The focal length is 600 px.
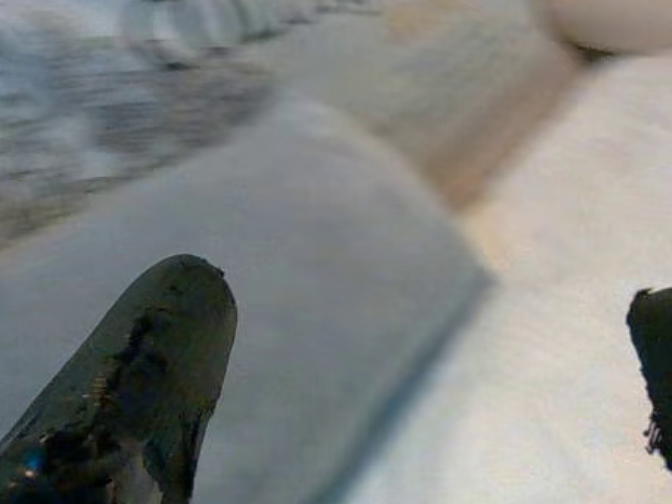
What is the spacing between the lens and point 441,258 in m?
0.447

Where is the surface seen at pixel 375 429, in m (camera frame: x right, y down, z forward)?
(0.026, 0.114, 0.382)

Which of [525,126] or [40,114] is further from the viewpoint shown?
[525,126]

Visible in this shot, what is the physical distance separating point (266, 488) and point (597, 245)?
0.346m

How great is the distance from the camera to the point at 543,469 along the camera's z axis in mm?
317

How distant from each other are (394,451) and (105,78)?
312mm

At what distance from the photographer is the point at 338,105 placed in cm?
54.2

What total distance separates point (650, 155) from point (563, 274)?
0.808 ft

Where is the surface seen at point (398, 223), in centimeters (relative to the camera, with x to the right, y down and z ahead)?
(4.5, -2.0, 42.1)

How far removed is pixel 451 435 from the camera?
14.34 inches

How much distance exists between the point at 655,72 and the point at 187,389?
0.944 metres

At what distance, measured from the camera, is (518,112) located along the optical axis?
30.74 inches

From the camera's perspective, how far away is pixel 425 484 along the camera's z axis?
339 millimetres

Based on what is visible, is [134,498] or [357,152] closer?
[134,498]

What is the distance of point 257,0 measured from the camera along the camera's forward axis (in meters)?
0.508

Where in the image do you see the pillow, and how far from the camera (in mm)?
[271, 254], 355 mm

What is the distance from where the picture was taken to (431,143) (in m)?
0.632
